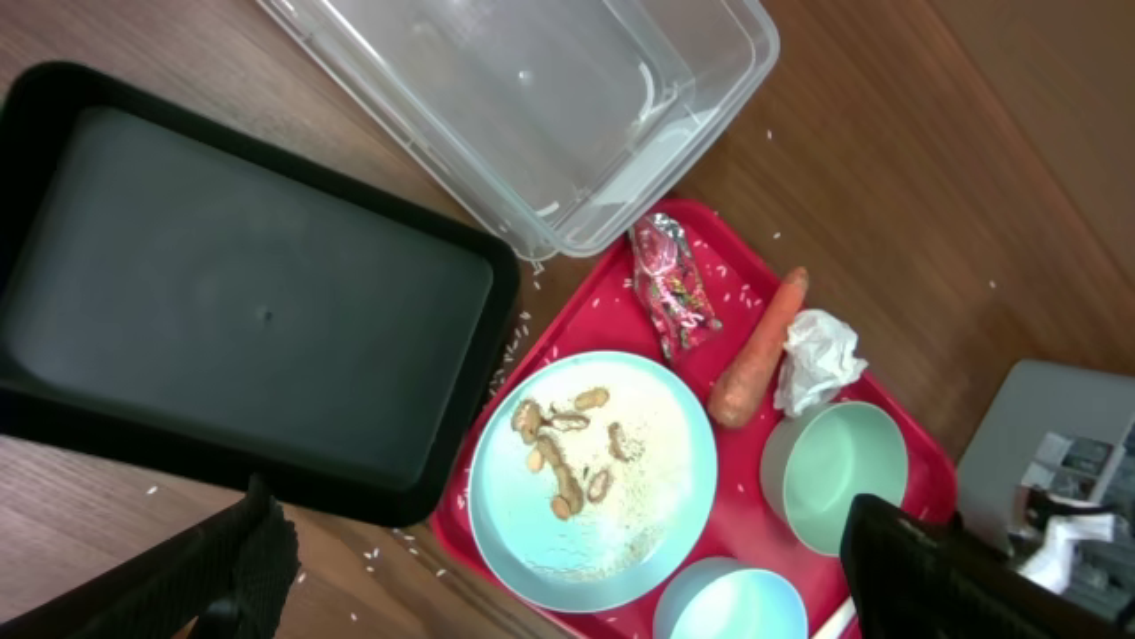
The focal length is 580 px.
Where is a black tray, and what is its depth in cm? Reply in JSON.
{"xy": [258, 316], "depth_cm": 34.5}
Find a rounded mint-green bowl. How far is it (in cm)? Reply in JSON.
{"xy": [834, 458], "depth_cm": 47.8}
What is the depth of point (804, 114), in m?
0.460
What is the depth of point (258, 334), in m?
0.345
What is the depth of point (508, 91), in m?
0.384
